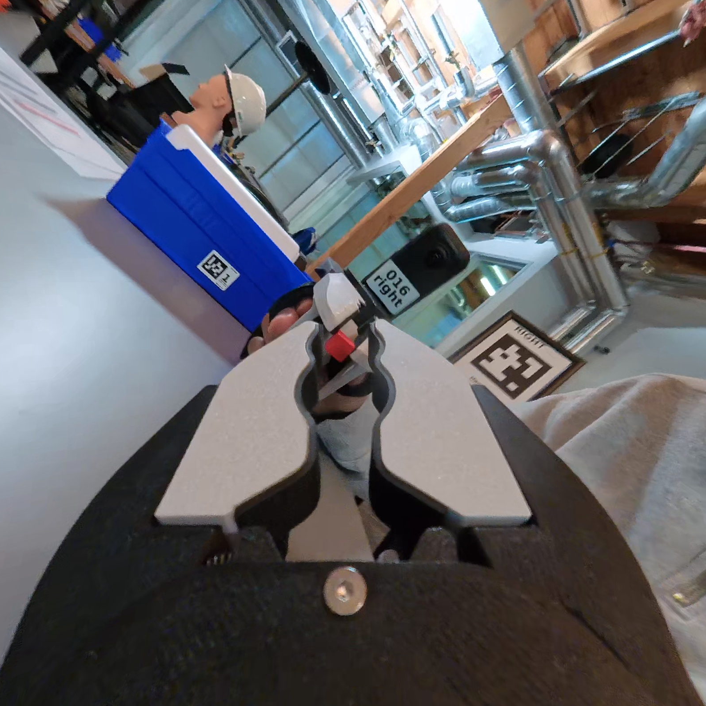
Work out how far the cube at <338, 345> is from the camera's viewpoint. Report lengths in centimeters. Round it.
Approx. 16 cm.
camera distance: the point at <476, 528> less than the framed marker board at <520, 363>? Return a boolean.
True
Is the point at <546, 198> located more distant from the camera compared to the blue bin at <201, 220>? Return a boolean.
True
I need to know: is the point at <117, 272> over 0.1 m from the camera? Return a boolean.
True
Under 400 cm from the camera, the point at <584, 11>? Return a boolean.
True
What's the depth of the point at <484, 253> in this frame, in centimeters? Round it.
Approx. 404 cm.
